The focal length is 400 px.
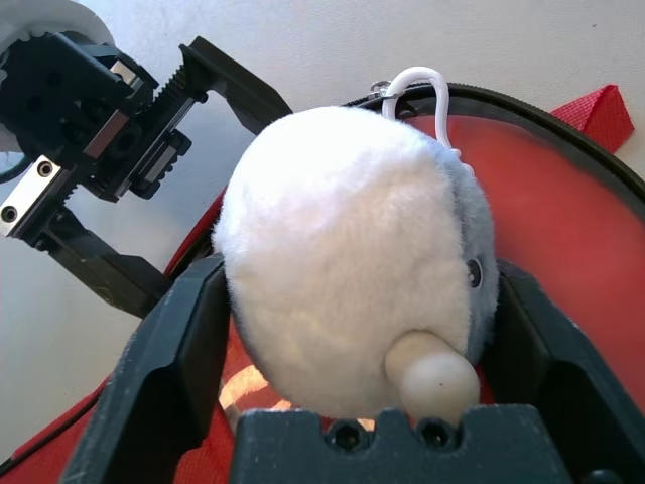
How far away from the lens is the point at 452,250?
0.088 meters

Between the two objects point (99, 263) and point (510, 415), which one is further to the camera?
point (99, 263)

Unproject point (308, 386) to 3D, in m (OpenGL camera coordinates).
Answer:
(-0.002, -0.035, -0.095)

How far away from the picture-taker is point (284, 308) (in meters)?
0.093

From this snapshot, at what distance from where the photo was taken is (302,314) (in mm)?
91

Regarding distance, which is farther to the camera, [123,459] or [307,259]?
[307,259]

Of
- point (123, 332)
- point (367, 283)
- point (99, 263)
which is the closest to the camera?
point (367, 283)

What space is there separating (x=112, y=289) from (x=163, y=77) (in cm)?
17.4

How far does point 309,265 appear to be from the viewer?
8.9cm

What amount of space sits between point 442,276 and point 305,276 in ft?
0.099

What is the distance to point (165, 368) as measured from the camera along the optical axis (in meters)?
0.076

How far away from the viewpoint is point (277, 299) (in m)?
0.093

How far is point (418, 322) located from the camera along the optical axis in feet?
0.284

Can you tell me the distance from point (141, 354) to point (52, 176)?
9.2cm

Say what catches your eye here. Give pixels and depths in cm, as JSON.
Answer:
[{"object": "pompom", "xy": [342, 271], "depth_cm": 8.7}]

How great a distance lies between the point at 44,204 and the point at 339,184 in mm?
108

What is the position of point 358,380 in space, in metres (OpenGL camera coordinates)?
(0.009, -0.032, -0.091)

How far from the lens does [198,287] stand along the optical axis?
0.321 ft
